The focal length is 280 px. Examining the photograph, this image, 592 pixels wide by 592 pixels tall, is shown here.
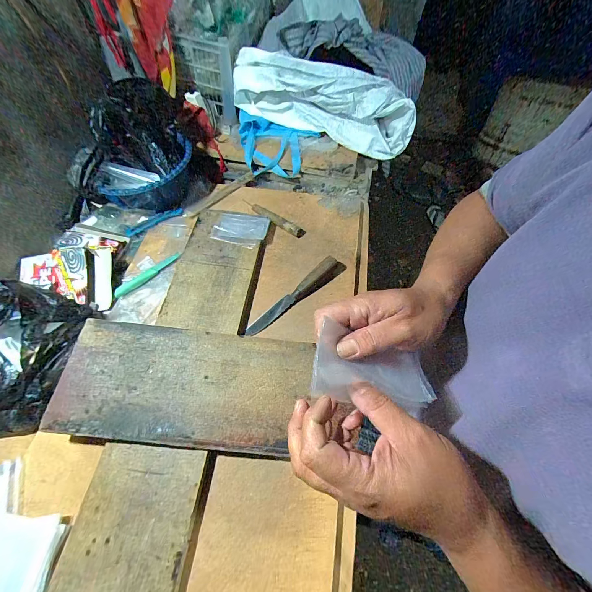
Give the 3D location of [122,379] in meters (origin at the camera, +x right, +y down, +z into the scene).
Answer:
(-0.279, 0.135, 0.450)

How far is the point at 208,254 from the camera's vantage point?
0.616m

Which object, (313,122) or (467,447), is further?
(313,122)

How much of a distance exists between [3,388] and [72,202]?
0.420 meters

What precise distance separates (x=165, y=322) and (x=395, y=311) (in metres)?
0.447

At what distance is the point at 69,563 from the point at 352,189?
2.887ft

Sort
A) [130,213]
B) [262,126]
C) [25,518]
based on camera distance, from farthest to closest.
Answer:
[262,126], [130,213], [25,518]

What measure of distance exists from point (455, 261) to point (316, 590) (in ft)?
1.507

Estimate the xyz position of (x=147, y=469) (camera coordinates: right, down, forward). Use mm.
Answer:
(-225, 261, 421)

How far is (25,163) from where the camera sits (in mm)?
566

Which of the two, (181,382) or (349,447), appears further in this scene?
(181,382)

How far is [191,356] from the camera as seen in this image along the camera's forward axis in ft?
1.564

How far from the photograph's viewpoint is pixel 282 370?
0.479 meters

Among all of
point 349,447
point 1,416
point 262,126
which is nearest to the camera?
point 349,447

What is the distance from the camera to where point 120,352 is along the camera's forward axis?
0.470m

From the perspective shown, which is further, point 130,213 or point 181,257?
point 130,213

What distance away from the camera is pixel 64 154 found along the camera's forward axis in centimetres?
60.6

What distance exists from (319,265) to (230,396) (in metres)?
0.307

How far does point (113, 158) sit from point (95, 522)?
70.2 centimetres

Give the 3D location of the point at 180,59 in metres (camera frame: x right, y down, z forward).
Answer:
(-0.276, -0.564, 0.667)

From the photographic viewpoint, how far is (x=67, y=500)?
420mm

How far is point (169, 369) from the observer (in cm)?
46.4

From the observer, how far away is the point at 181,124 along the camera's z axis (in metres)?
0.707
